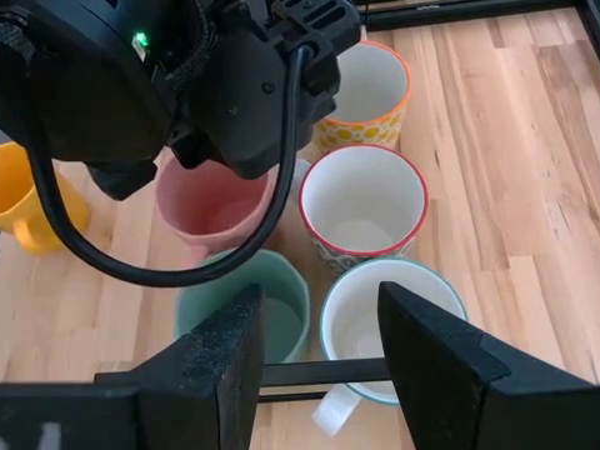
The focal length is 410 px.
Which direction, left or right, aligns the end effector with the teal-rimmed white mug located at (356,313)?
right
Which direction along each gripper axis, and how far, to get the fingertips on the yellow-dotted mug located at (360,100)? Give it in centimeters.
right 5.3, up 3.5 and forward 27.4
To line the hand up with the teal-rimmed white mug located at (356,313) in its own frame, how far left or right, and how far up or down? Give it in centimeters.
right 3.2 and down 8.0
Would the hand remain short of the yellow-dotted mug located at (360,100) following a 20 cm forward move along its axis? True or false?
True
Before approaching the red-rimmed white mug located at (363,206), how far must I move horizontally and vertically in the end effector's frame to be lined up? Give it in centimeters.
right 5.5 and down 5.0
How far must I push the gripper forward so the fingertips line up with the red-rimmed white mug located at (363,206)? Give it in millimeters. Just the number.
237
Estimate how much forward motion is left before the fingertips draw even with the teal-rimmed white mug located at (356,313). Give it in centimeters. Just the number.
11.7
